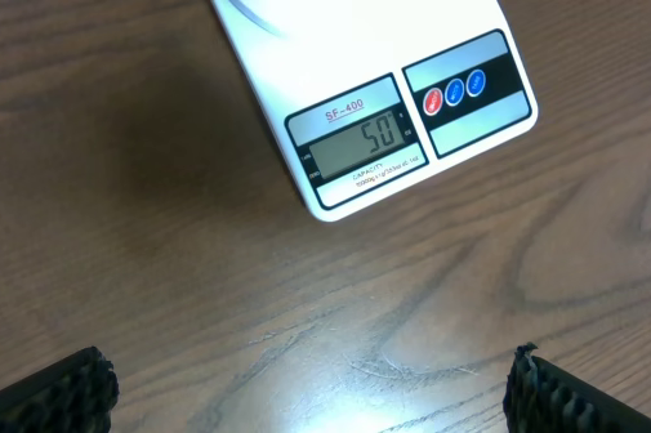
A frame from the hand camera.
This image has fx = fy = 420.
The distance from the scale seen at 389,79 to the display seen at 369,139 is 0.036 metres.
In the real world, the longest dimension of the display seen at 369,139 is about 0.050 metres.
The width of the display seen at 369,139 is 0.019 metres.
